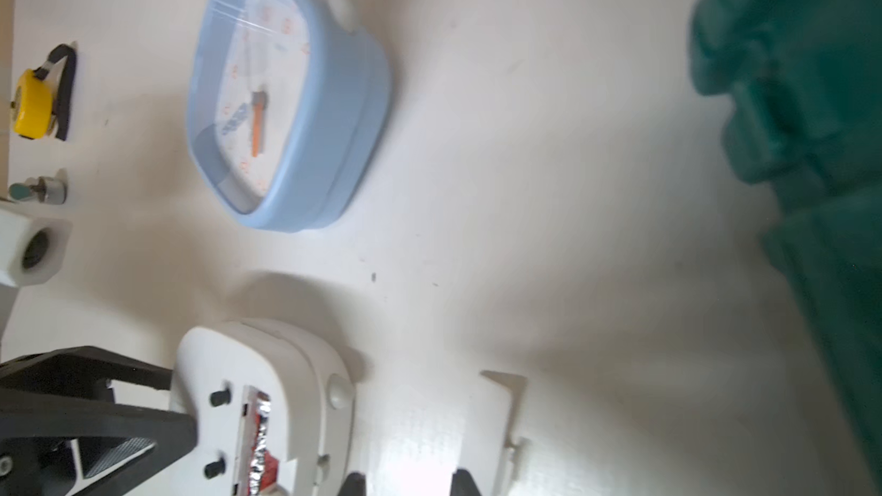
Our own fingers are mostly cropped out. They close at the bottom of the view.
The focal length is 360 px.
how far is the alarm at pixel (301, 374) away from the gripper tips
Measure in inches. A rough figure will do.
3 in
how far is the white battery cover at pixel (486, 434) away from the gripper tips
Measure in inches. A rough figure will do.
2 in
